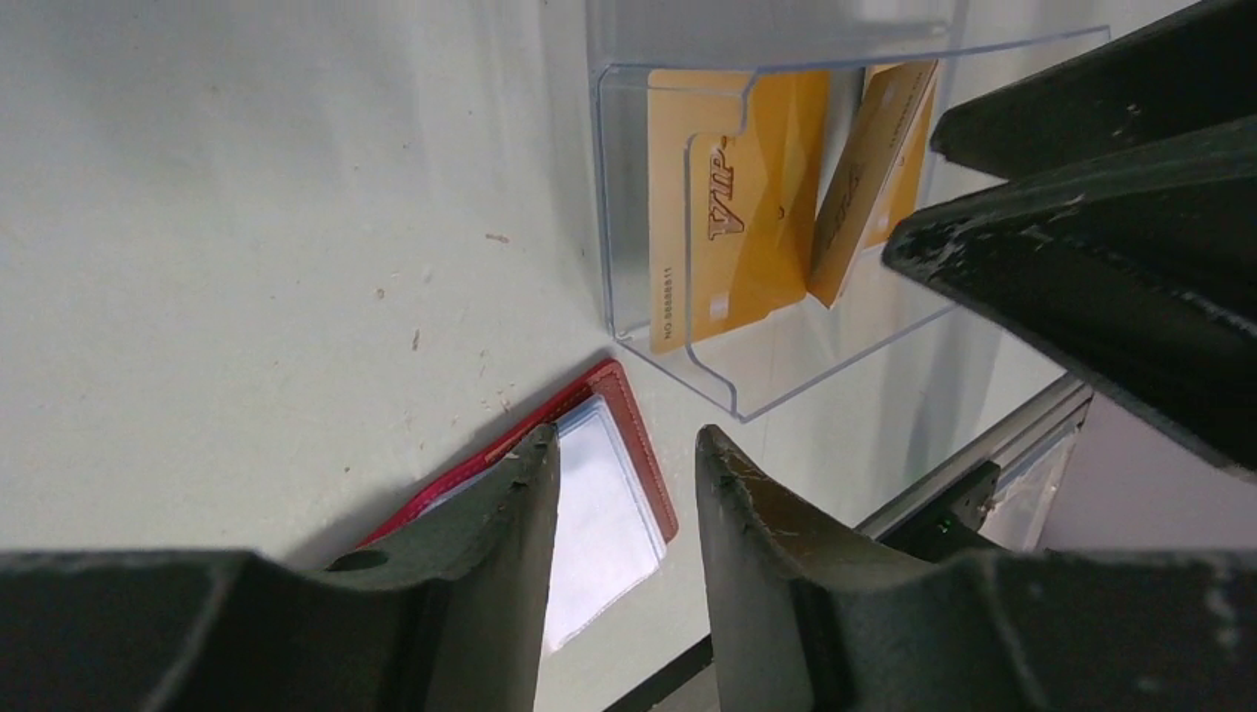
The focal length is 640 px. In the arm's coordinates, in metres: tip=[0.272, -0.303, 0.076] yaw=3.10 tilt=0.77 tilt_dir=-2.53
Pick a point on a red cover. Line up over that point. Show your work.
Red cover: pixel (604, 381)
Spot straight below the gripper: (495, 346)
Error right in the picture ≈ 0.038 m
Error up in the picture ≈ -0.023 m
Picture right, in the arm's axes = (cos(yaw), sin(yaw)) = (cos(3.10), sin(3.10)) = (-0.999, 0.042)
Picture up, in the arm's axes = (-sin(yaw), cos(yaw)) = (-0.042, -0.999)
Move = error right × picture right + error up × picture up = 0.038 × (-0.999, 0.042) + (-0.023) × (-0.042, -0.999) = (-0.037, 0.025) m
Goal = tip + move = (0.272, -0.303) + (-0.037, 0.025) = (0.235, -0.278) m
Length of the move = √((-0.037)² + 0.025²) = 0.045 m
Already lined up (within 0.02 m)? 0.045 ≥ 0.02, so no
